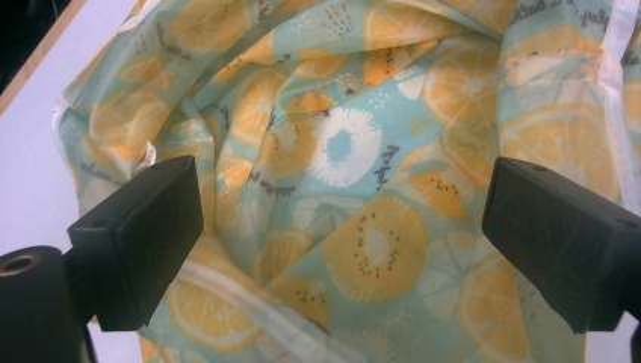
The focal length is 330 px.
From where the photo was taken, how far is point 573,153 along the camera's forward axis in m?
0.110

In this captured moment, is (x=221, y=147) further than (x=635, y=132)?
Yes

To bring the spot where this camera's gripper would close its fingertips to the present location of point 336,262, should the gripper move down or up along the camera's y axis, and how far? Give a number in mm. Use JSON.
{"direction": "down", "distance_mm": 27}

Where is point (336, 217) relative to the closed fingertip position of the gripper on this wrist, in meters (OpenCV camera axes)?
(-0.002, 0.012, 0.057)

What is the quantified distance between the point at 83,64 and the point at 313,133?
0.767 ft

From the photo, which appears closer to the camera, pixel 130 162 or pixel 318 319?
pixel 318 319

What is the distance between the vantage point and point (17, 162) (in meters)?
0.276

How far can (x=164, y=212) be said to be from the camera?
0.078 meters

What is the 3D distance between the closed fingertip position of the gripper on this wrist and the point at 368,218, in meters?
0.032

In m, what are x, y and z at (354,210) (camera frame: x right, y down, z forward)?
(0.018, 0.016, 0.170)

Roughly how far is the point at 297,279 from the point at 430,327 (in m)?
0.057

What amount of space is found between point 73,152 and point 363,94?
0.156 metres

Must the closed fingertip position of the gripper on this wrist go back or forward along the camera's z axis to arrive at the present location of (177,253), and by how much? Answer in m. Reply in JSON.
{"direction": "back", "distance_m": 0.027}

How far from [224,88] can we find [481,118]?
0.483 ft

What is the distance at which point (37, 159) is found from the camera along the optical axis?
26.9 centimetres

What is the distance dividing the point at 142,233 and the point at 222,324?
0.068 m

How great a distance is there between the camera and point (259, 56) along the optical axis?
17.8 centimetres

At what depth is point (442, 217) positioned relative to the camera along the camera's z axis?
0.479 ft

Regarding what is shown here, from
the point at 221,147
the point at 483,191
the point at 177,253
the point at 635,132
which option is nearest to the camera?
the point at 177,253

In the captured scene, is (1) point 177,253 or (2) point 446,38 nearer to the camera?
(1) point 177,253

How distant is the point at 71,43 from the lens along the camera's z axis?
0.296 metres

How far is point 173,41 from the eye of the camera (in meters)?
0.180

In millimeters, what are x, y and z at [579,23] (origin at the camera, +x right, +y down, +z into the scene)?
(89, -54, 111)

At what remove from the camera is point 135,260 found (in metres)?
0.067

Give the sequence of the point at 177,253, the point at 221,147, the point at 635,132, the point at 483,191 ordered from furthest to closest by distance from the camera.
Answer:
the point at 221,147 > the point at 483,191 > the point at 635,132 > the point at 177,253

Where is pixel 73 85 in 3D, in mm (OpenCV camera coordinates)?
(-136, -53, 180)

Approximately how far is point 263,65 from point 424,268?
0.473 ft
